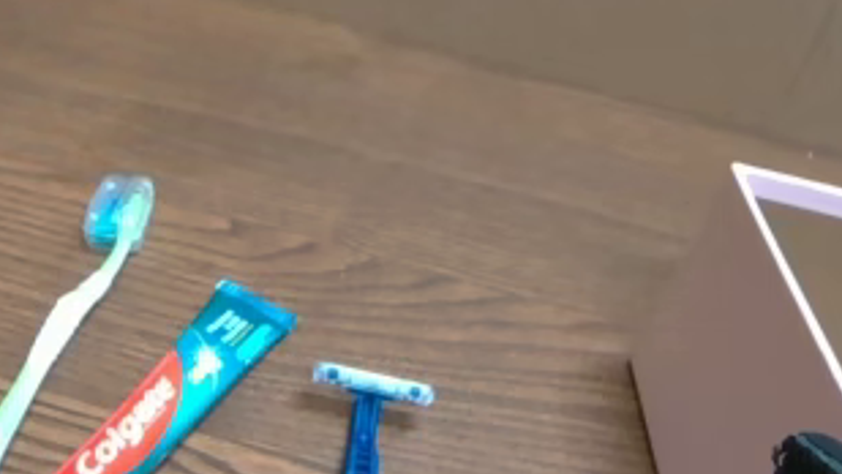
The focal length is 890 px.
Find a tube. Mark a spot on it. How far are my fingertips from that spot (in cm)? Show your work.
Where the fingertips would meet: pixel (332, 466), depth ≈ 9.5 cm
Tube: pixel (241, 325), depth ≈ 33.7 cm
Ahead = object depth - fingertip depth = 33.7 - 9.5 = 24.2 cm
Right of the fingertips ≈ -3.7 cm
Down from the fingertips ≈ 3.2 cm
Distance = sqrt(ahead^2 + right^2 + down^2) = sqrt(24.2^2 + (-3.7)^2 + 3.2^2) = 24.7 cm
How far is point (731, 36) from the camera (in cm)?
58.3
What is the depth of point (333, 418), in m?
0.32
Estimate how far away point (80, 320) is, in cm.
33.3
